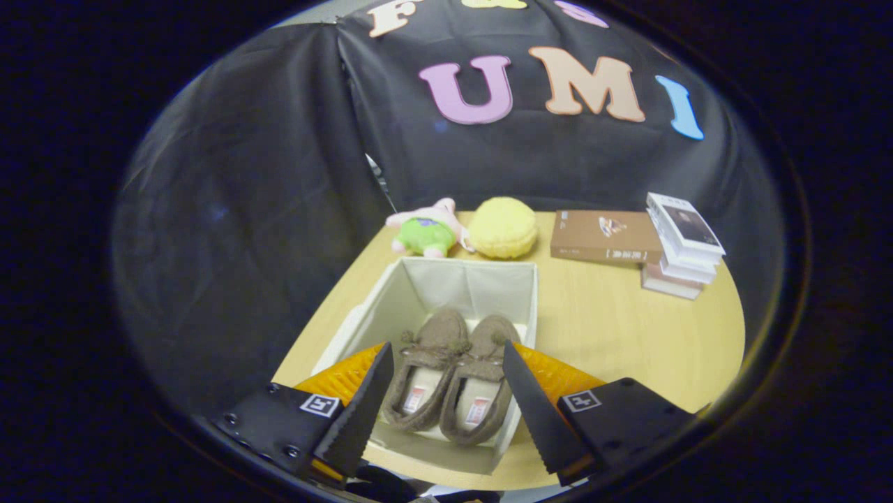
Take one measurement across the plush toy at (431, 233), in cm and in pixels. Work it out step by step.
Physical size: about 17.9 cm
Edges: (391, 247), (460, 224)
Size in pixels = sqrt((460 - 391)^2 + (247 - 224)^2) = 73 px
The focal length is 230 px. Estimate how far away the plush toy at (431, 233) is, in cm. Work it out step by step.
Distance from the camera = focal length * physical size / size in pixels = 230 * 17.9 / 73 = 56.4 cm
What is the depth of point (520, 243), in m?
0.469
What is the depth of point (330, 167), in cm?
62.5
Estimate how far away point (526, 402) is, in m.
0.090
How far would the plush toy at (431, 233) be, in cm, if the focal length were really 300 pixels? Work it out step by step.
Distance from the camera = focal length * physical size / size in pixels = 300 * 17.9 / 73 = 73.6 cm
